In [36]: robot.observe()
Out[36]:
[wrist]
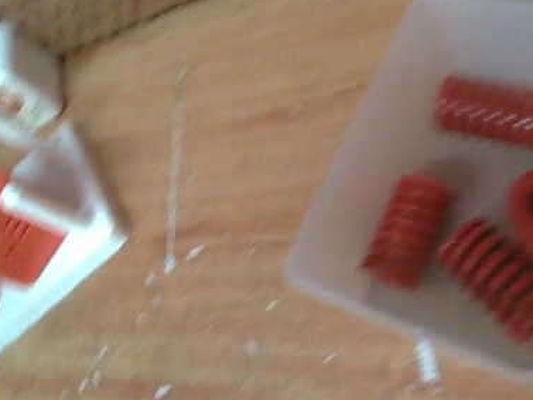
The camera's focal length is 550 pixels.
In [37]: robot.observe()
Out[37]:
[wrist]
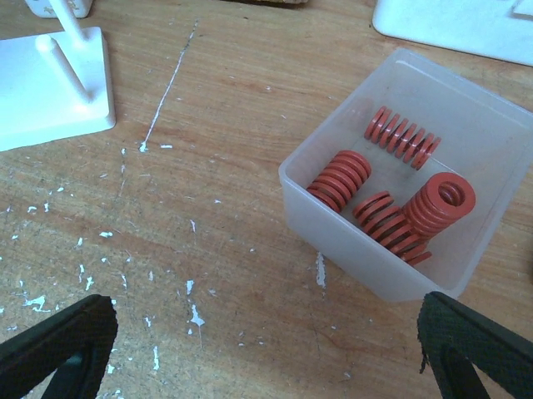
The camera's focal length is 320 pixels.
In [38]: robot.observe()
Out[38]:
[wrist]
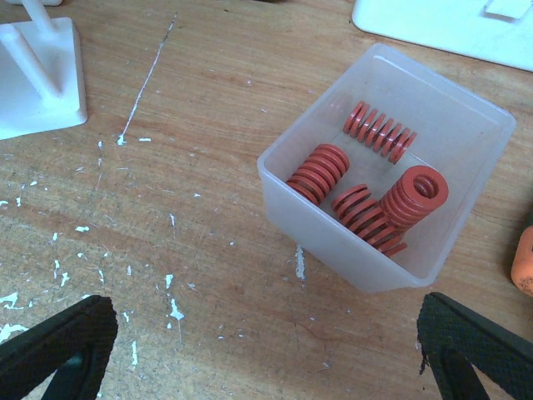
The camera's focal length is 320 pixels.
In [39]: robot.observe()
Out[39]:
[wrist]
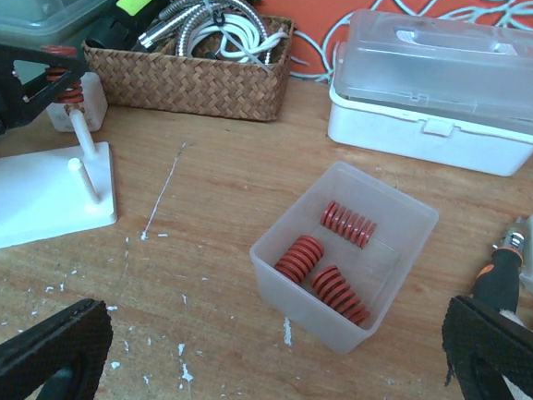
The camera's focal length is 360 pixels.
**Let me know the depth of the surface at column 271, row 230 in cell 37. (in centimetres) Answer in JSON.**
{"value_cm": 23.8}

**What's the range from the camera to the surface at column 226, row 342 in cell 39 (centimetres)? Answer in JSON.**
{"value_cm": 30.4}

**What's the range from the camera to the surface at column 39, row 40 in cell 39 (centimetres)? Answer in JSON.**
{"value_cm": 42.7}

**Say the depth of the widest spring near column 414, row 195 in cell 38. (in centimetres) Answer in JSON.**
{"value_cm": 19.7}

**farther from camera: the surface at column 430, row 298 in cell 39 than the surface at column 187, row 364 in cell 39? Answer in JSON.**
{"value": true}

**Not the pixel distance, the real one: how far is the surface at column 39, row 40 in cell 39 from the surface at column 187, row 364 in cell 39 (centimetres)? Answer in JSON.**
{"value_cm": 40.8}

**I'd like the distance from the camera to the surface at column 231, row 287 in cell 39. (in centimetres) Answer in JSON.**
{"value_cm": 33.8}

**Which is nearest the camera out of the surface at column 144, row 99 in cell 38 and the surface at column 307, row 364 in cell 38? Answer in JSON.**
{"value": "surface at column 307, row 364 in cell 38"}

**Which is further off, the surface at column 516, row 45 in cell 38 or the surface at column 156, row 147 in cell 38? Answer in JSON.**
{"value": "surface at column 516, row 45 in cell 38"}

